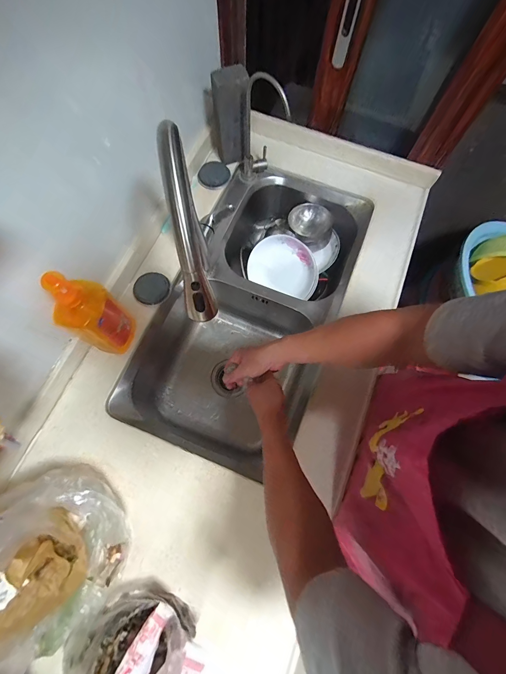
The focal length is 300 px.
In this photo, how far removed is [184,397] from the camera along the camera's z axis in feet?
2.85

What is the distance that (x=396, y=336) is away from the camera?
42.7cm

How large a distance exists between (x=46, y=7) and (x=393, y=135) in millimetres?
1038

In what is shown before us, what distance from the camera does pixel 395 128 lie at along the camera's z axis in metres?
0.87

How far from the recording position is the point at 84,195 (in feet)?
3.63

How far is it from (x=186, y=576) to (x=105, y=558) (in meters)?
0.15

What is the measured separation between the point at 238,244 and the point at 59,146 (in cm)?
68.6

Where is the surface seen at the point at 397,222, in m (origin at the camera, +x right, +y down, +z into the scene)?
(0.364, -0.289, 0.758)

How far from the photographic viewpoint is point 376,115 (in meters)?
0.88

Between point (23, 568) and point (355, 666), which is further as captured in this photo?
point (23, 568)

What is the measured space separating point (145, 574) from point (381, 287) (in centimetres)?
76.8

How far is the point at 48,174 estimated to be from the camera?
103.9 centimetres

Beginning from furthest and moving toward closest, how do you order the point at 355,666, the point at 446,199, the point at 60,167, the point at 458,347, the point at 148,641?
the point at 60,167
the point at 446,199
the point at 148,641
the point at 458,347
the point at 355,666

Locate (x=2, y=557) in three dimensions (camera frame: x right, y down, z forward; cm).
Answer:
(-35.8, 31.5, 43.1)

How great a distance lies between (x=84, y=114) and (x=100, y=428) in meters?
1.01

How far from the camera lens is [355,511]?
44.2 centimetres

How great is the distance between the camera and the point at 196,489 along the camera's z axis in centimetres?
58.6

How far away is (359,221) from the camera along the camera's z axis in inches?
33.44

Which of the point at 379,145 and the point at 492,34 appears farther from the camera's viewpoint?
the point at 379,145

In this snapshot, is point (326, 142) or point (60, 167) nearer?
point (326, 142)

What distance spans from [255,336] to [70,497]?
0.59m

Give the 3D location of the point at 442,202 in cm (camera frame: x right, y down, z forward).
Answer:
(56.9, -40.5, 90.8)

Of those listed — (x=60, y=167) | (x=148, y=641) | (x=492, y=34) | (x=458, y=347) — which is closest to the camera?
(x=458, y=347)
